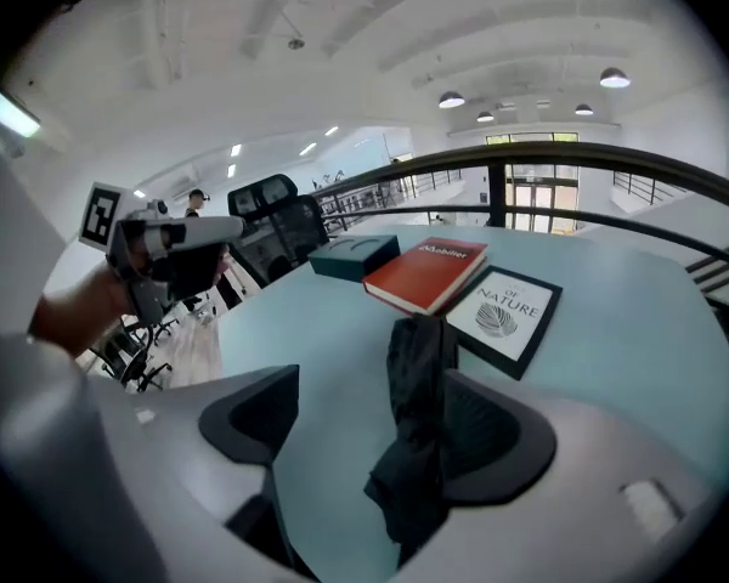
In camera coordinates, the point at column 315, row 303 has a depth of four hundred thirty-nine millimetres.
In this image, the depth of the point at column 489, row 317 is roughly two hundred forty-five millimetres.
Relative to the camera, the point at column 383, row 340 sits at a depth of two hundred eighty-seven millimetres.
